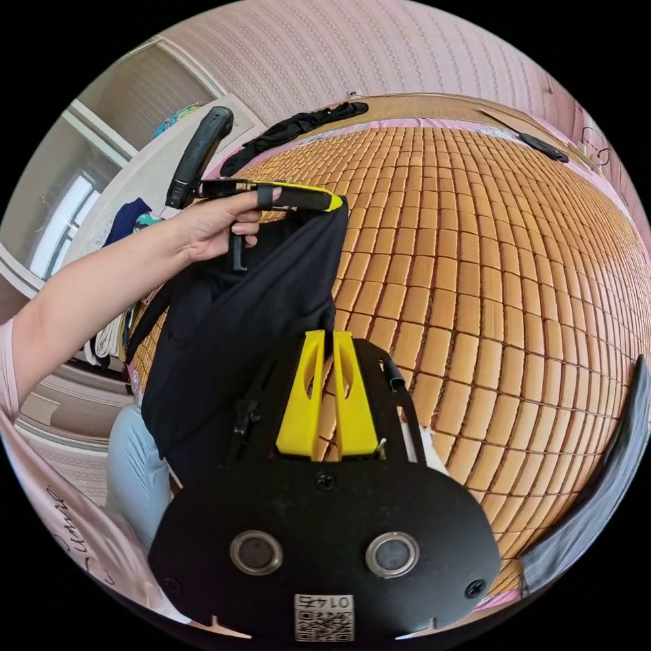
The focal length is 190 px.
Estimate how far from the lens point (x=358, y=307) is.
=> Estimated at 17.9 centimetres.
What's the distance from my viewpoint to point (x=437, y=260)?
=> Its depth is about 16.2 centimetres.
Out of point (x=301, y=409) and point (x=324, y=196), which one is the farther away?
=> Point (x=324, y=196) is the more distant one.
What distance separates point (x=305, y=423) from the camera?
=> Maybe 6.5 centimetres.
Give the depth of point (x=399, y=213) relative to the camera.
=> Roughly 19.7 centimetres.
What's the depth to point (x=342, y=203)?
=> Approximately 21.6 centimetres.
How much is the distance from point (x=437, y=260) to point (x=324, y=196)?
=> About 14.7 centimetres, straight-line.
